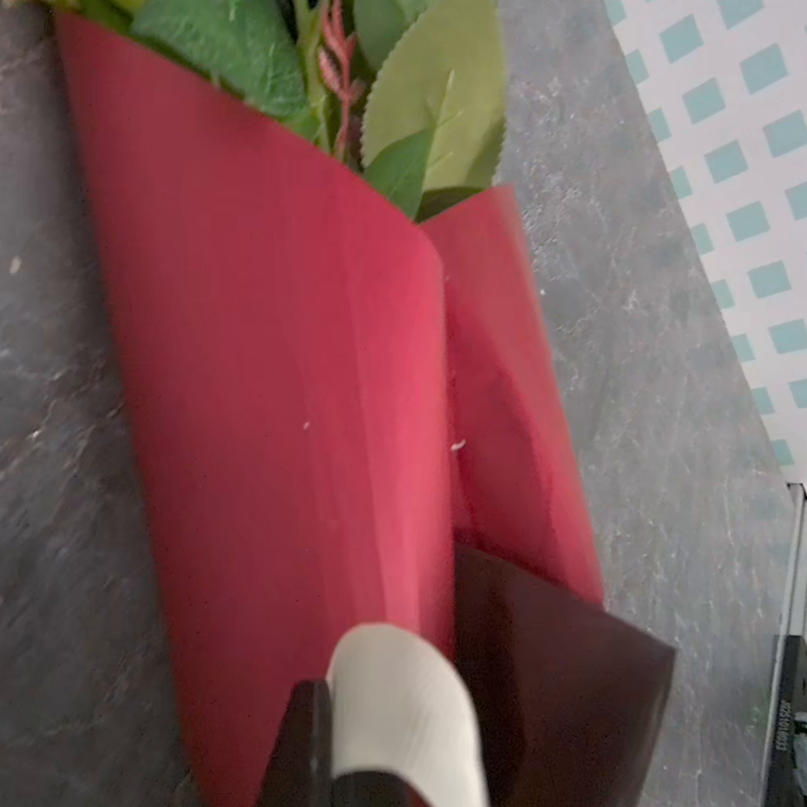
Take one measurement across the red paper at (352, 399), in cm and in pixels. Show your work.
Actual size ≈ 11.5 cm
Edge pixels: (133, 439), (549, 364)
Apparent size = √((549 - 133)² + (439 - 364)²) = 423 px
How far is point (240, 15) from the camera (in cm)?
15.2
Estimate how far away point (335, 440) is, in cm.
12.9
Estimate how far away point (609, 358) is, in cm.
37.8
